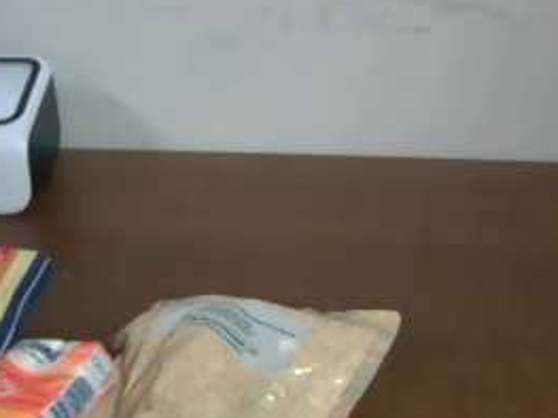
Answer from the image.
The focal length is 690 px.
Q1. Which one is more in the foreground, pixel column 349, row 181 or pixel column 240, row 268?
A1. pixel column 240, row 268

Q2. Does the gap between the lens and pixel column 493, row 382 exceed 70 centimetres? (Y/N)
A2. N

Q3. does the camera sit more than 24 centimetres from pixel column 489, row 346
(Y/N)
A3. Y

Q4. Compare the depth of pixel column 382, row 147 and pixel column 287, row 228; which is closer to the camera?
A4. pixel column 287, row 228

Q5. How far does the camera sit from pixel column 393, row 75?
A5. 60.1 centimetres

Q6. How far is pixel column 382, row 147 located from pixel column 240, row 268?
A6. 23.1 centimetres

